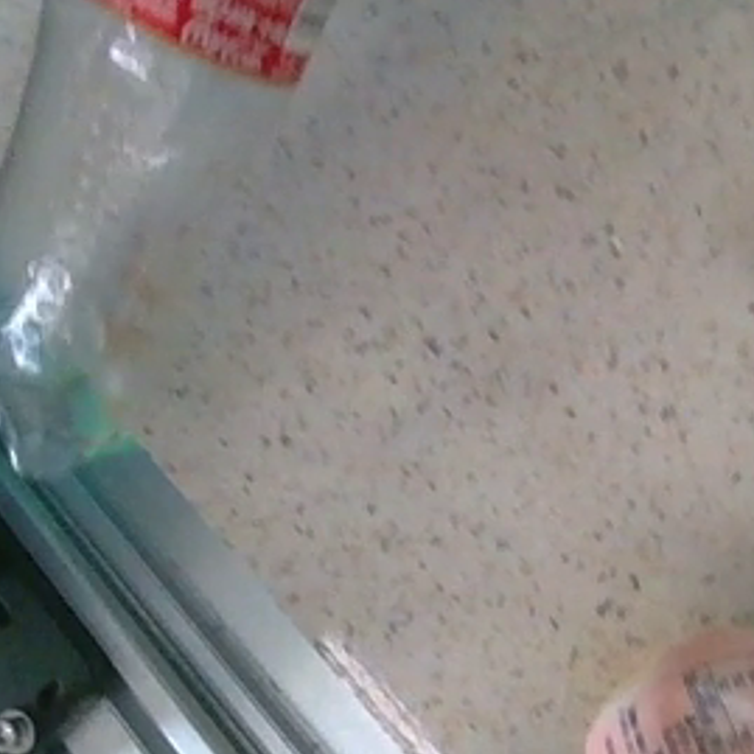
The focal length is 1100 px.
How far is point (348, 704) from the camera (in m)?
0.312
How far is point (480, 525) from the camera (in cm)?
30.4
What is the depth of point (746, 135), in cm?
29.2
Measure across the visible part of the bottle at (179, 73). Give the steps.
Physical size ≈ 5.9 cm
Endpoints: (39, 23), (282, 111)
Size in the image = √((282 - 39)² + (111 - 23)²) = 258 px
